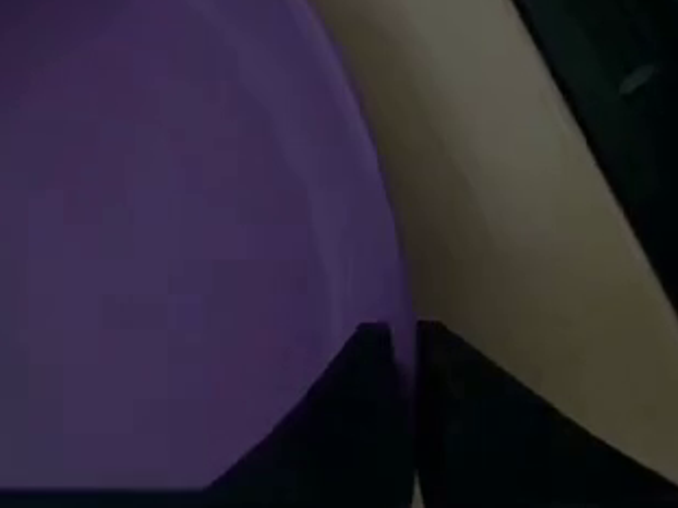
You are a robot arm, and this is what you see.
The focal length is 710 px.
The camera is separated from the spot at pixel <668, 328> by 10.7 cm.
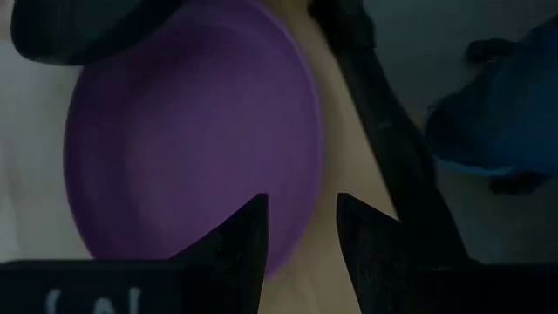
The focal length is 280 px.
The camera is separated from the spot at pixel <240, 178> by 18.1 cm.
